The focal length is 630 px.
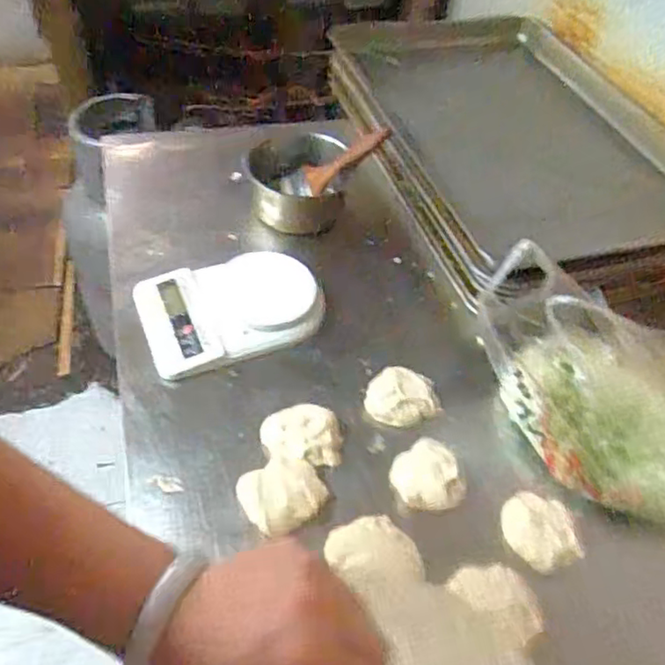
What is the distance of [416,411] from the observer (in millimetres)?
677

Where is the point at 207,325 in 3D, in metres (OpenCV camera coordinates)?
(-0.143, -0.010, 0.716)

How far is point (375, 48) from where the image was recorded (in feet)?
3.450

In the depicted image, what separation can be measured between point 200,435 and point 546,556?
1.149 ft

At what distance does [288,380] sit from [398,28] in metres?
0.681

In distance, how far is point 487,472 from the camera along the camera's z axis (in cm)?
67.1

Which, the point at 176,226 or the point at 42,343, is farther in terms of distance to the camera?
the point at 42,343

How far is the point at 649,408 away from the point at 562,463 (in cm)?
11.2

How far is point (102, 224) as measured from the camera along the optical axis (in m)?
1.205

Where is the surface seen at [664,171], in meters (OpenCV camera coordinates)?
(0.500, -0.244, 0.950)

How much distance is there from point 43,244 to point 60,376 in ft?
1.086

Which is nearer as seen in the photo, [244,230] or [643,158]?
[244,230]

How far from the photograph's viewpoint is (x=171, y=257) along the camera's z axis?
807mm

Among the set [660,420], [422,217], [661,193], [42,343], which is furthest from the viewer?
[42,343]

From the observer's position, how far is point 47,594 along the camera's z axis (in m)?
0.306

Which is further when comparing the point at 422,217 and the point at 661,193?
the point at 661,193

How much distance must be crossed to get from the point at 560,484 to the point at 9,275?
141.1 centimetres

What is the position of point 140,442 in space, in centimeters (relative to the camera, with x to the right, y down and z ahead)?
(-19.7, 11.1, 65.2)

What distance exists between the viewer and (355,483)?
63.1cm

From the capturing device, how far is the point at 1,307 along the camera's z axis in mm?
1555

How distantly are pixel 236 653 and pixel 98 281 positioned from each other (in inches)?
44.66

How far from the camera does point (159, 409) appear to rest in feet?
2.197

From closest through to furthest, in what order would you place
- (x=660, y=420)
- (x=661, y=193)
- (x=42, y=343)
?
(x=660, y=420) → (x=661, y=193) → (x=42, y=343)
